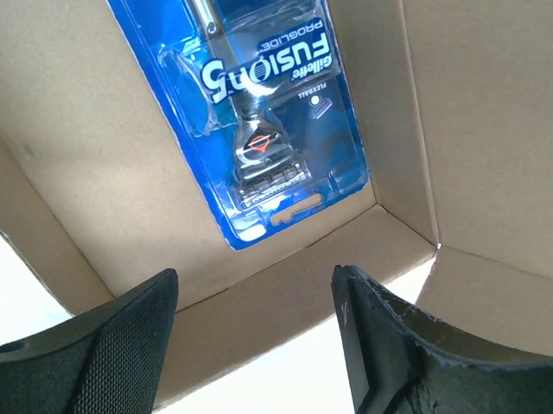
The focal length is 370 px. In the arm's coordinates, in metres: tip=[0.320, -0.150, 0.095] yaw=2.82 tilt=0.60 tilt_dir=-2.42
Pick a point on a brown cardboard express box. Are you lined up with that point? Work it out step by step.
Brown cardboard express box: pixel (495, 84)
Where the gripper would land if lowered vertically: (223, 209)
Offset right in the picture ≈ 0.087 m
Offset up in the picture ≈ 0.072 m
Picture right, in the arm's axes = (cos(yaw), sin(yaw)) = (cos(2.82), sin(2.82)) = (-0.949, 0.316)
Picture up, in the arm's axes = (-sin(yaw), cos(yaw)) = (-0.316, -0.949)
Move = offset right · picture right + offset up · picture up = 0.087 · (-0.949, 0.316) + 0.072 · (-0.316, -0.949) = (-0.105, -0.041) m
New position = tip + move = (0.320, -0.150) + (-0.105, -0.041) = (0.215, -0.191) m
Distance to move = √((-0.105)² + (-0.041)²) = 0.113 m
Lined up (within 0.02 m)? 0.113 ≥ 0.02, so no
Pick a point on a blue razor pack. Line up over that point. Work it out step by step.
Blue razor pack: pixel (238, 56)
Where the gripper would land if lowered vertically: (223, 209)
Offset right in the picture ≈ 0.006 m
Offset up in the picture ≈ 0.083 m
Picture right, in the arm's axes = (cos(yaw), sin(yaw)) = (cos(2.82), sin(2.82)) = (-0.949, 0.316)
Picture up, in the arm's axes = (-sin(yaw), cos(yaw)) = (-0.316, -0.949)
Move = offset right · picture right + offset up · picture up = 0.006 · (-0.949, 0.316) + 0.083 · (-0.316, -0.949) = (-0.032, -0.077) m
New position = tip + move = (0.320, -0.150) + (-0.032, -0.077) = (0.288, -0.227) m
Distance to move = √((-0.032)² + (-0.077)²) = 0.083 m
Lined up before the move (within 0.02 m)? 0.083 ≥ 0.02, so no
